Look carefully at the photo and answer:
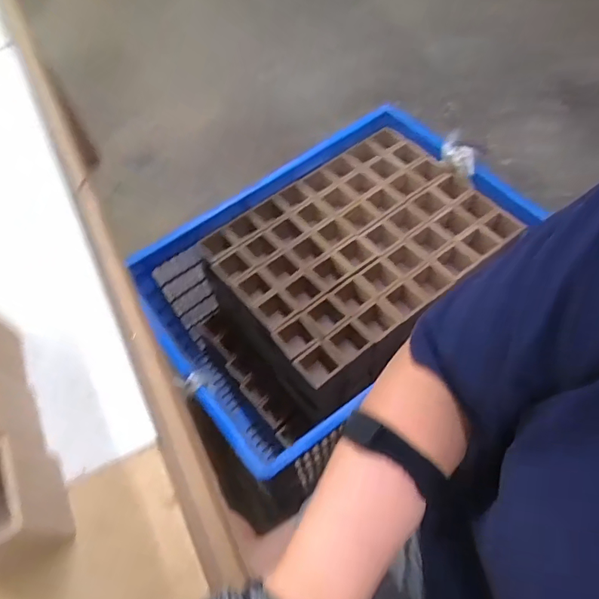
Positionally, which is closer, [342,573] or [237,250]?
[342,573]

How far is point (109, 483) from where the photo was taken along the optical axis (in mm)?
327

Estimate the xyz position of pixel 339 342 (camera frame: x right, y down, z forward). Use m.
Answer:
(0.067, 0.071, 0.755)

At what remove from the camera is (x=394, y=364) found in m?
0.324

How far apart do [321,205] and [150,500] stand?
700 millimetres

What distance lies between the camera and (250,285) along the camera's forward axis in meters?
0.818

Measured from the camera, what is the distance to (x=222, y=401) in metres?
1.063

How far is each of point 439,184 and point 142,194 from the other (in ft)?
3.413

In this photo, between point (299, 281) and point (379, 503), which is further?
point (299, 281)

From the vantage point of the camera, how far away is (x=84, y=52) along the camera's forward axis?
64.76 inches

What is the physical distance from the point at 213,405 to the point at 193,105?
137.3cm

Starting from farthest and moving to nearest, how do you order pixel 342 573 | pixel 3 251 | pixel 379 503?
1. pixel 3 251
2. pixel 379 503
3. pixel 342 573

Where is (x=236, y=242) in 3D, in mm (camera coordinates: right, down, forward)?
(-120, -108, 879)

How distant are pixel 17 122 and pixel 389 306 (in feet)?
1.911

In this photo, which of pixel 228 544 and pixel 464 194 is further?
pixel 464 194

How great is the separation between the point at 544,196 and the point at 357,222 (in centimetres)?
68.6

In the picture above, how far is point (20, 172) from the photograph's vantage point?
1.776 ft

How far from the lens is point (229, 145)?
184.1 cm

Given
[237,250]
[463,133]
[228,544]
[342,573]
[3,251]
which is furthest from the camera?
[463,133]

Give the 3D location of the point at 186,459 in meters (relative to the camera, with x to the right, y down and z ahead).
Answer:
(-0.087, 0.124, 0.349)

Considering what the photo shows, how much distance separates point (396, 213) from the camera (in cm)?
86.9

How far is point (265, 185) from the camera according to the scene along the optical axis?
897 millimetres

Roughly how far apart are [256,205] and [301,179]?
0.103 m
